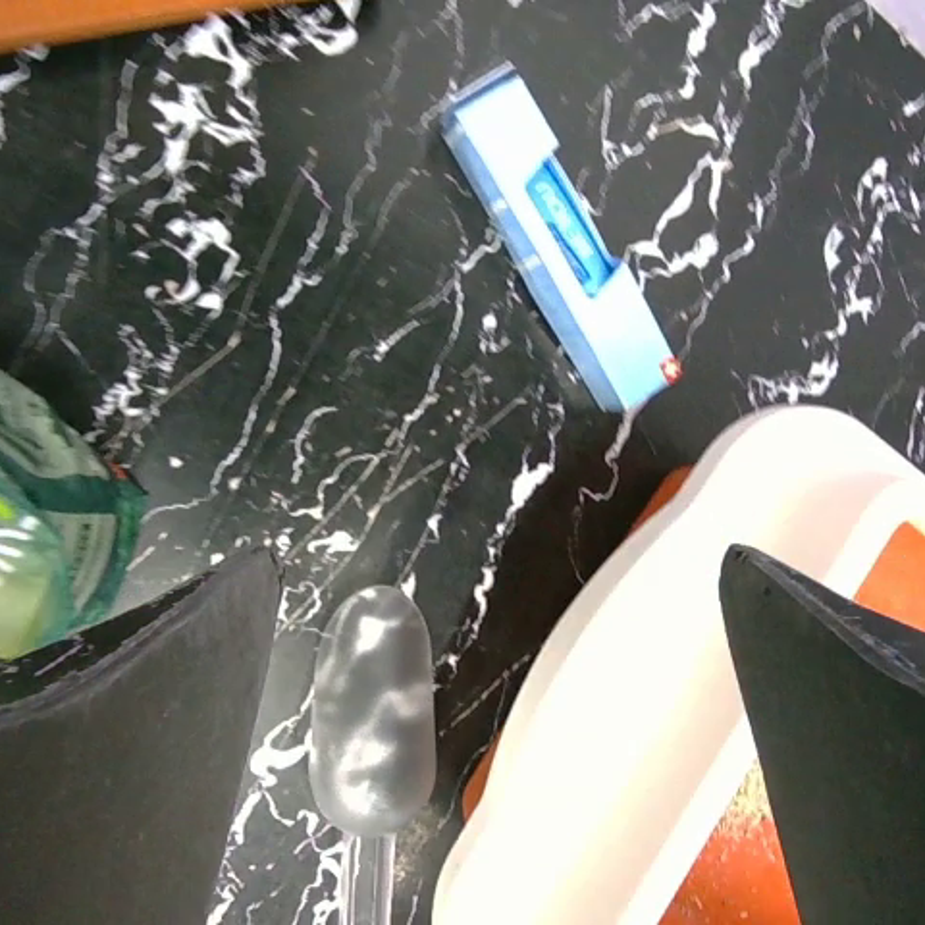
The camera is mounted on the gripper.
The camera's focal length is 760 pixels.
viewer distance to the blue box - 341 mm
the blue box actual length - 168 mm
